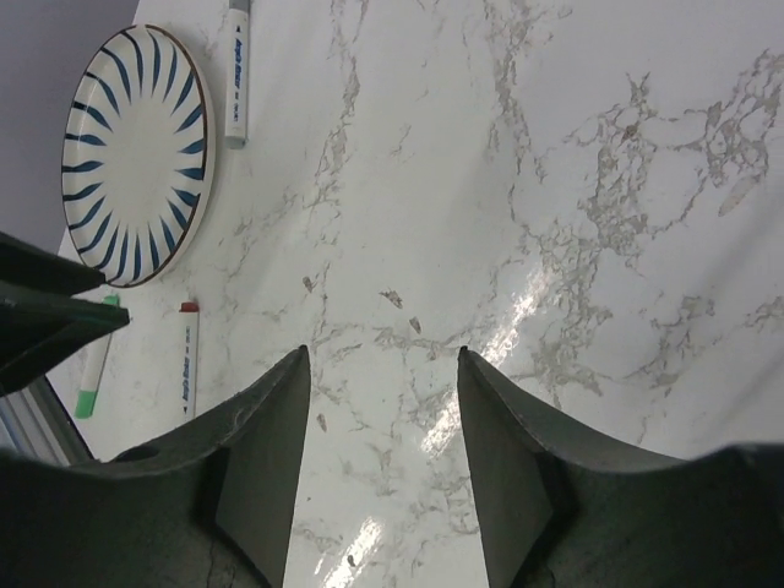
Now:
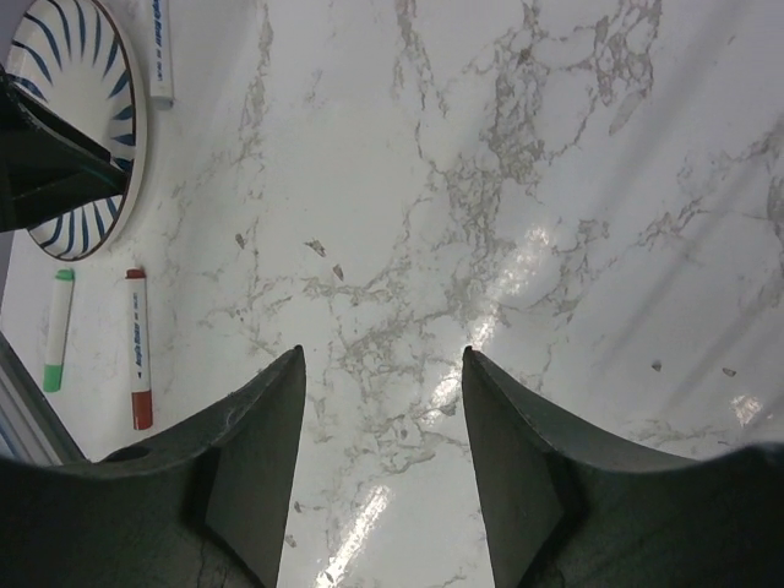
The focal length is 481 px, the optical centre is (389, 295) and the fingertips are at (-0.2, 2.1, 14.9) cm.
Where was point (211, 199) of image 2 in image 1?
[279, 240]
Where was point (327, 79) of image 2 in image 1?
[416, 134]
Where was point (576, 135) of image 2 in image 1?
[682, 213]
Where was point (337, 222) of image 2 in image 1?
[417, 275]
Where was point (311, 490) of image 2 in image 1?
[368, 544]
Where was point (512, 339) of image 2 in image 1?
[604, 408]
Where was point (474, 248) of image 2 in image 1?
[567, 313]
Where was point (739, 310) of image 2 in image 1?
out of view
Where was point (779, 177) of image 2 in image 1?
out of view
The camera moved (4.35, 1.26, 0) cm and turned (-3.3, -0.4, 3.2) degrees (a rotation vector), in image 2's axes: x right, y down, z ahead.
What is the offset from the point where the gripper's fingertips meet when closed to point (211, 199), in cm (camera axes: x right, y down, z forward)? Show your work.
Same point in image 1: (279, 240)
Lens distortion: small
With the camera's turn undone = (279, 240) rotated by (3.3, 0.4, -3.2) degrees = (278, 218)
Disparity in x = 278 - 211 = 67 px
Pixels from centre = 278 - 389 = -111 px
Depth = (focal length × move right - pixels from centre × move ahead) / disparity = (481 × 4.35 - (-111) × 0) / 67 = (2092.35 - 0) / 67 = 2092.35 / 67 = 31.2 cm
Right of the camera = (x - centre x) × depth / focal length = (211 - 389) × 31.2 / 481 = -11.5 cm
Down from the camera = (y - centre y) × depth / focal length = (199 - 295) × 31.2 / 481 = -6.2 cm
From the fingertips = (right, down, depth) - fingertips = (-11.5, -6.2, 31.2) - (-0.2, 2.1, 14.9) = (-11.3, -8.3, 16.3) cm
Would closing now pinch that exact spot? no
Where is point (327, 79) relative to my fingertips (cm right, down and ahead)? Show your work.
Same point in image 1: (416, 134)
Lens distortion: small
With the camera's turn undone = (416, 134) rotated by (3.3, 0.4, -3.2) degrees = (410, 101)
Disparity in x = 410 - 327 = 83 px
Pixels from centre = 410 - 389 = 21 px
Depth = (focal length × move right - pixels from centre × move ahead) / disparity = (481 × 4.35 - 21 × 0) / 83 = (2092.35 - 0) / 83 = 2092.35 / 83 = 25.2 cm
Right of the camera = (x - centre x) × depth / focal length = (327 - 389) × 25.2 / 481 = -3.2 cm
Down from the camera = (y - centre y) × depth / focal length = (79 - 295) × 25.2 / 481 = -11.3 cm
From the fingertips = (right, down, depth) - fingertips = (-3.2, -11.3, 25.2) - (-0.2, 2.1, 14.9) = (-3.0, -13.4, 10.3) cm
Would closing now pinch that exact spot? no
